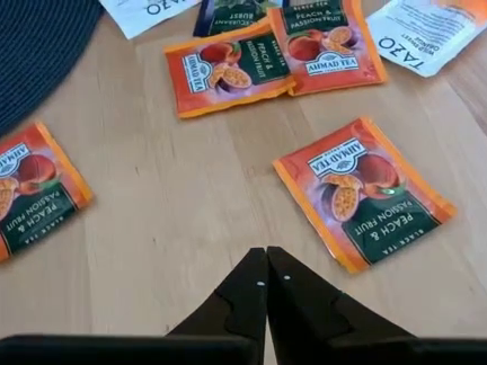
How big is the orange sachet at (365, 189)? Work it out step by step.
Real span ~ 7.3 cm
Endpoints: (329, 135), (403, 246)
Span in the image = sqrt((403 - 329)**2 + (246 - 135)**2) = 133 px
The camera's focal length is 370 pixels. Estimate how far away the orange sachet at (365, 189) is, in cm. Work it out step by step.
Distance from the camera = focal length * real span / span in the image = 370 * 7.3 / 133 = 20.3 cm
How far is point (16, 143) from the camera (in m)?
0.229
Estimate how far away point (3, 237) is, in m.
0.203
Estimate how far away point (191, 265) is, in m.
0.189
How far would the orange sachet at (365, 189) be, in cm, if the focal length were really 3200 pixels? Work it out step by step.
Distance from the camera = focal length * real span / span in the image = 3200 * 7.3 / 133 = 175.6 cm
